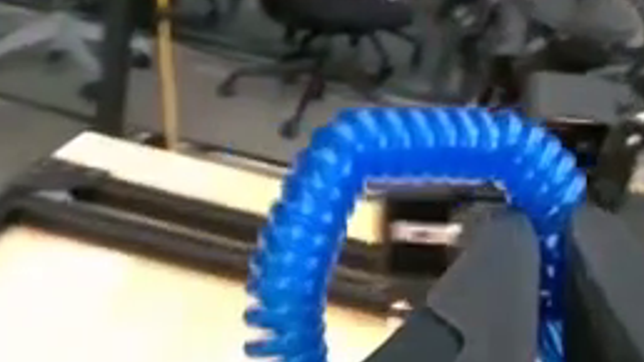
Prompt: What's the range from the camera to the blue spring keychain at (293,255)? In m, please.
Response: Depth: 0.11m.

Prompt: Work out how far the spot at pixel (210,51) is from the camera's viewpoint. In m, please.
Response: 3.50m.

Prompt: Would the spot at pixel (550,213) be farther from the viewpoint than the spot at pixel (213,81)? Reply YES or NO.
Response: NO

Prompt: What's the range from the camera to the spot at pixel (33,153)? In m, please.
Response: 2.48m or so.

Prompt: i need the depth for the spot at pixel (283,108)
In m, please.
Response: It's roughly 3.12m from the lens.

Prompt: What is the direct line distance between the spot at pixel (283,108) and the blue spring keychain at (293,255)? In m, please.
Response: Roughly 3.03m.

